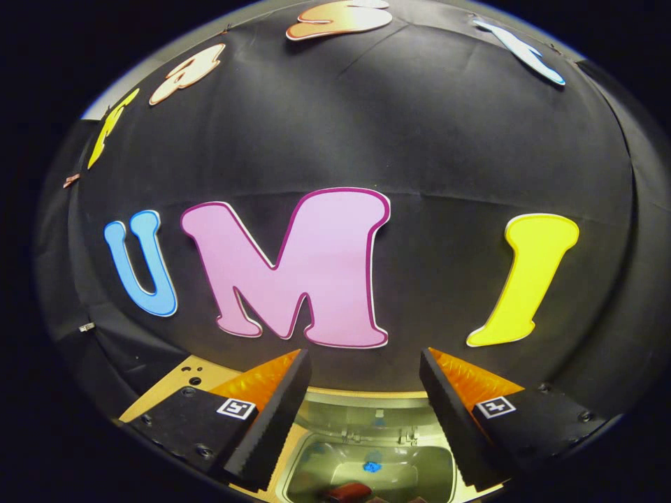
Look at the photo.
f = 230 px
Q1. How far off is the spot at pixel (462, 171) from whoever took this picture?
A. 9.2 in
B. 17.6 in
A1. A

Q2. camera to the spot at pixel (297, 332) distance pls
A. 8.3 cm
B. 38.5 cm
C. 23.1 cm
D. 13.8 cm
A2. B

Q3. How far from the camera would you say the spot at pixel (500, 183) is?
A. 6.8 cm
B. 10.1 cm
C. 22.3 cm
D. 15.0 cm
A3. C

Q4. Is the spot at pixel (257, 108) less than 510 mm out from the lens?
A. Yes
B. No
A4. A

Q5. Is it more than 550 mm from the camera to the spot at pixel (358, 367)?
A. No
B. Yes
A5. A

